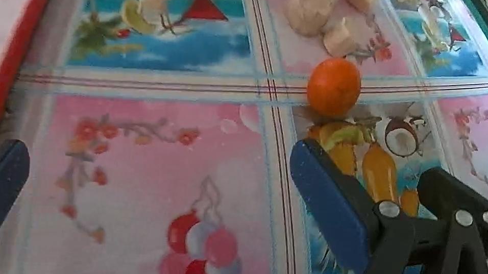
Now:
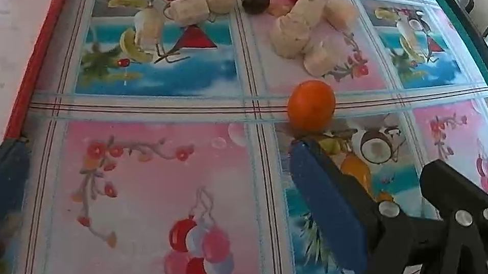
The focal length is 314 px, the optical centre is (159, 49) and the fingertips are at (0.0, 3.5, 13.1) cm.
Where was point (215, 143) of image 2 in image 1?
[224, 126]
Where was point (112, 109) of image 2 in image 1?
[107, 84]
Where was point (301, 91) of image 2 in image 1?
[323, 70]
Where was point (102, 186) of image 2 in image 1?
[91, 171]
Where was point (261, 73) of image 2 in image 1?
[276, 50]
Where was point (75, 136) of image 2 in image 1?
[64, 113]
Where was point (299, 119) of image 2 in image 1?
[320, 102]
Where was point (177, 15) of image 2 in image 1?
out of view
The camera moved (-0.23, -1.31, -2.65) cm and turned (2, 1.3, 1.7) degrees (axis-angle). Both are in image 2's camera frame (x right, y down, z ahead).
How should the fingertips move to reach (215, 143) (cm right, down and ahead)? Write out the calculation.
Same point in image 1: (224, 126)
Lens distortion: small
With the camera's turn undone = (224, 126) rotated by (-2, -1.3, -1.7) degrees = (220, 135)
Shift in y = 135 - 143 = -8 px, too small to triangulate
Estimated depth: about 19.8 cm
Right of the camera: about 3.7 cm
Down from the camera: about 6.1 cm
Offset = (right, down, depth) - fingertips = (3.7, 6.1, 19.8) - (0.0, 3.5, 13.1) = (3.7, 2.6, 6.7) cm
Between the fingers? no
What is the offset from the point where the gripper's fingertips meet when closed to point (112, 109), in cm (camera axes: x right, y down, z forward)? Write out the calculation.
Same point in image 1: (107, 84)
Lens distortion: too large to triangulate
Estimated depth: about 21.5 cm
Right of the camera = (x - centre x) * depth / focal length = (112 - 159) * 21.5 / 314 = -3.2 cm
Down from the camera = (y - centre y) * depth / focal length = (109 - 49) * 21.5 / 314 = 4.1 cm
Offset = (right, down, depth) - fingertips = (-3.2, 4.1, 21.5) - (0.0, 3.5, 13.1) = (-3.2, 0.6, 8.4) cm
Between the fingers? no
